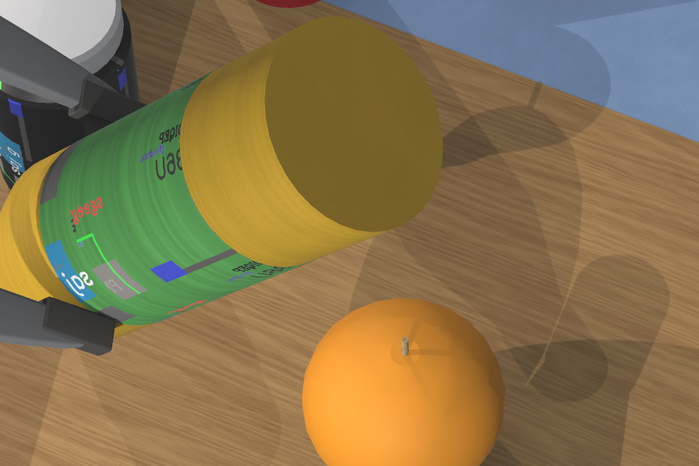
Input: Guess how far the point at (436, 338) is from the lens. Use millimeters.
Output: 936
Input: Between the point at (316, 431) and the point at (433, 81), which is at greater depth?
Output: point at (433, 81)
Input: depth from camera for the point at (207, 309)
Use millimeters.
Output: 1026
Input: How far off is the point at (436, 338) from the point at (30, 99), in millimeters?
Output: 188
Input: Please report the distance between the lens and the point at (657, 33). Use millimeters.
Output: 1101
